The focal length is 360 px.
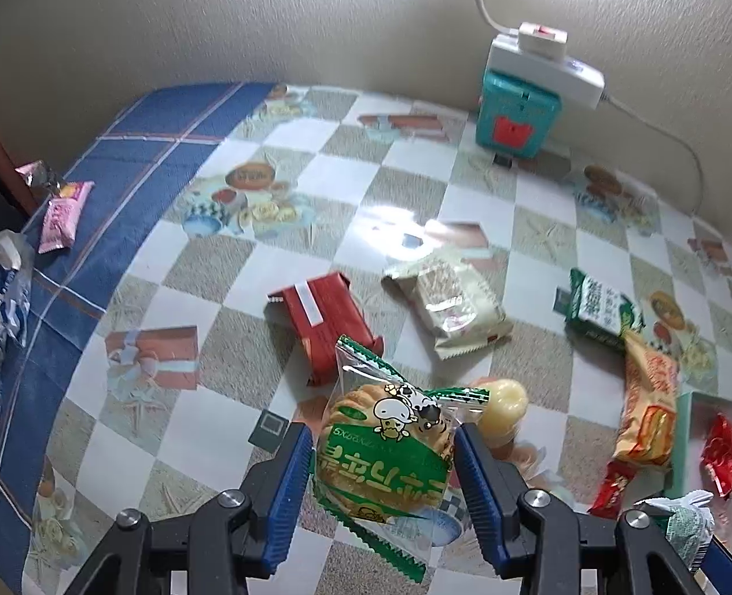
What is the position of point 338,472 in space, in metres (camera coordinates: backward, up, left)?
(-0.102, -0.055, 0.009)

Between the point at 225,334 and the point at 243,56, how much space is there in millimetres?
411

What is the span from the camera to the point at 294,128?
36.4 cm

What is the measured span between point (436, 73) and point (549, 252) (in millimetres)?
255

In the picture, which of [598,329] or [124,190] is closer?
[598,329]

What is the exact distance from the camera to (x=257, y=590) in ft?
0.511

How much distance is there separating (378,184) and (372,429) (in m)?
0.253

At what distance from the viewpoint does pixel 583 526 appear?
0.188 ft

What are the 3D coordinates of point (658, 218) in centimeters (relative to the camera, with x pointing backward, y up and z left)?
(-31.9, 11.1, -35.4)

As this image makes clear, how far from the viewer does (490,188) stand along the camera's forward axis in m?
0.318

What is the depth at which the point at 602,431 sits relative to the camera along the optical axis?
0.673 ft

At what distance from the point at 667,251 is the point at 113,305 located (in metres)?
0.567

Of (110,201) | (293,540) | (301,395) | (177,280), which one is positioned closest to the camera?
(293,540)

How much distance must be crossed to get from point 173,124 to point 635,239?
1.892 feet

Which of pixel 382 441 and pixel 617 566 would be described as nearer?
pixel 617 566

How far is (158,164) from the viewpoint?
346 mm

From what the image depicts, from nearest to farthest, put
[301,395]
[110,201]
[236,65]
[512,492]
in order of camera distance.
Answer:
[512,492] < [301,395] < [110,201] < [236,65]

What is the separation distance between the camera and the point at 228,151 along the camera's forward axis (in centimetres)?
34.6

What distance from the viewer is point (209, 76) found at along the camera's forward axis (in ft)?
1.428

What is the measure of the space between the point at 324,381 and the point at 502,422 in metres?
0.110

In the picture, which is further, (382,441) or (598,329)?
(598,329)

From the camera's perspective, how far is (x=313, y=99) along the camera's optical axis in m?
0.392

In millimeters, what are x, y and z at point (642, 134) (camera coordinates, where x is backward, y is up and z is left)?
(-303, 215, -331)
